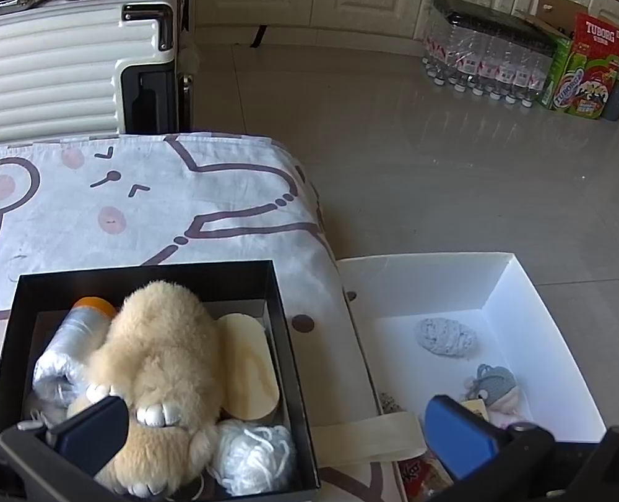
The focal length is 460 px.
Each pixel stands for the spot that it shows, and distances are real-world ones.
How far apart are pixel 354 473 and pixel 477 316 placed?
0.398 m

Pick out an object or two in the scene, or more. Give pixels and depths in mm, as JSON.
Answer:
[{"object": "black box", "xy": [12, 352], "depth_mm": 269}, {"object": "white suitcase", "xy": [5, 68], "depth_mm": 459}, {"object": "orange cap", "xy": [97, 305], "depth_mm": 329}, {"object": "small grey toy", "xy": [494, 383], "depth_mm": 539}, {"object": "white box", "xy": [507, 303], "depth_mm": 606}, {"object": "carton", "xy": [587, 68], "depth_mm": 1282}]

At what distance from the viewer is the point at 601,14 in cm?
138.7

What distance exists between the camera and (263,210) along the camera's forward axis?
50.1 centimetres

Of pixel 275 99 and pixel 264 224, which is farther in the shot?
pixel 275 99

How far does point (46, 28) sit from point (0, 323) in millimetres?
353

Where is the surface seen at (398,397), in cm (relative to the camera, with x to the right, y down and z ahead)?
(11.1, 17.7, 53.6)

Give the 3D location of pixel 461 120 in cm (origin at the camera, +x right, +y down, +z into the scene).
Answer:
(41.4, -35.7, 117.4)

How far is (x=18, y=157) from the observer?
1.678 feet

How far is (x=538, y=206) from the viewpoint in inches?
36.87

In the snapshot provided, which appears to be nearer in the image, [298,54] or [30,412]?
[30,412]

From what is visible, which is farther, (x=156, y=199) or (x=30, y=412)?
(x=156, y=199)

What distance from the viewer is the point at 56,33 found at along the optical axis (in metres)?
0.452

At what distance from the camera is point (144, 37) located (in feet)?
1.607

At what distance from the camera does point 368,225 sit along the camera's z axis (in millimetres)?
797

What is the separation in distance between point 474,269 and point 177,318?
446 millimetres

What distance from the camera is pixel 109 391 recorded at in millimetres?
251

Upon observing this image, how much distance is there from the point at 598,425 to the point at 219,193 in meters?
0.512
